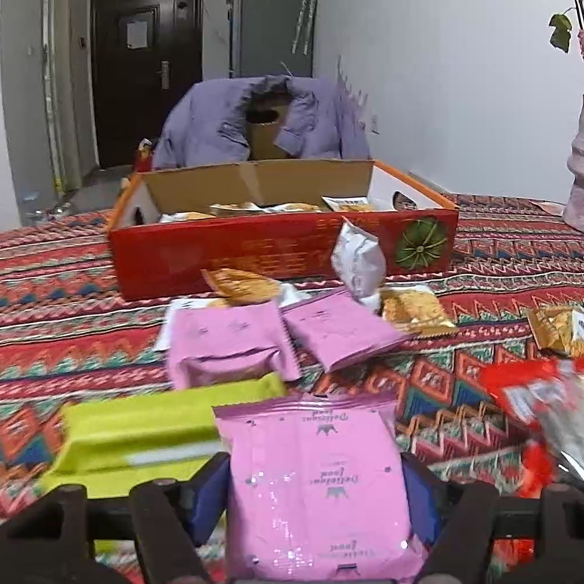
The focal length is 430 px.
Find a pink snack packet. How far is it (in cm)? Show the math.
Location: (318, 494)
Opposite edges: (229, 500), (404, 485)
Apparent size = sqrt((404 - 229)^2 + (500 - 485)^2) = 176 px
True size ≈ 5.6 cm
Depth = focal length * true size / apparent size = 430 * 5.6 / 176 = 13.7 cm
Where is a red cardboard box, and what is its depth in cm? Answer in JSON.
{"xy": [158, 259], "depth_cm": 34.5}
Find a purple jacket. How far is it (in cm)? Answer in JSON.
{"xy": [203, 131], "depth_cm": 105.4}
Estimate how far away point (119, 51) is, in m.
3.269
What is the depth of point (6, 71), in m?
1.650
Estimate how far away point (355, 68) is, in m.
1.821
